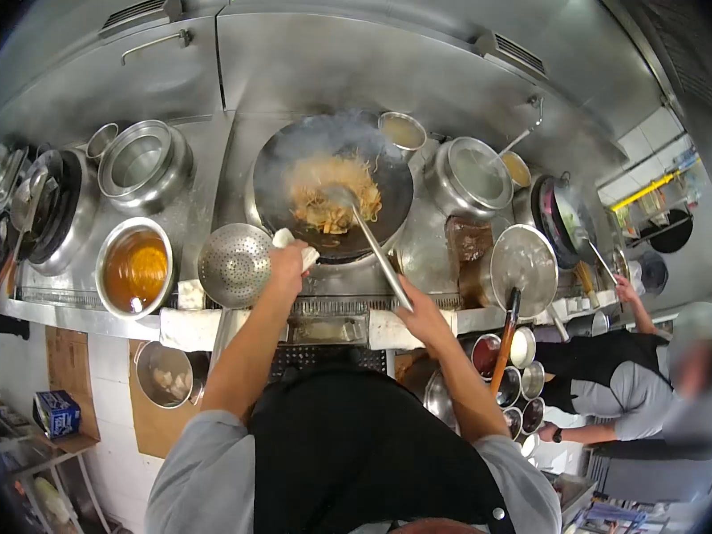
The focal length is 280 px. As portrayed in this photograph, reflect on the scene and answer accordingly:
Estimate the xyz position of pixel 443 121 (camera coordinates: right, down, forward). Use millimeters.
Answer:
(411, -691, 1121)

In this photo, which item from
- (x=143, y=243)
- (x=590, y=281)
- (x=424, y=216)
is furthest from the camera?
(x=590, y=281)

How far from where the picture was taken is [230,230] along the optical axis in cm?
73.9

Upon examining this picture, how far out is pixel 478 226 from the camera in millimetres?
1047

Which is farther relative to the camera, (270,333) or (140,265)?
(140,265)

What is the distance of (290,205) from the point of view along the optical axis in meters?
0.74

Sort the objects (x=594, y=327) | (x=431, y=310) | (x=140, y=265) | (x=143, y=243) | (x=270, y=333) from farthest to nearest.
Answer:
(x=594, y=327), (x=143, y=243), (x=140, y=265), (x=431, y=310), (x=270, y=333)

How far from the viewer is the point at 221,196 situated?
33.39 inches

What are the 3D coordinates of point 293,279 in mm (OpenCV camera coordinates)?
(-126, 26, 542)

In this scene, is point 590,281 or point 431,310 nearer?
point 431,310

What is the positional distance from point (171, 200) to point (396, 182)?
31.08 inches

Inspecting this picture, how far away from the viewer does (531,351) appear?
897 mm

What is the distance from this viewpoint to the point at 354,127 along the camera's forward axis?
2.602 ft

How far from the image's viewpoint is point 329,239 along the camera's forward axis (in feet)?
2.43

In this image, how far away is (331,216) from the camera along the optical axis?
30.48 inches

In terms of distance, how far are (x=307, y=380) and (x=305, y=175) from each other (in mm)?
571

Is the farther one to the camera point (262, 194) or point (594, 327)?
point (594, 327)

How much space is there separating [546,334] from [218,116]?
102.09 inches

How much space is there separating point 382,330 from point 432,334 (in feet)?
0.98

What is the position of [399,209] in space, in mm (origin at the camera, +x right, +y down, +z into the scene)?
(127, -170, 793)

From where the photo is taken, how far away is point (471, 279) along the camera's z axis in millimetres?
990

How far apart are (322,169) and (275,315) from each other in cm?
51.0

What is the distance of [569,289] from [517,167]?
817 mm
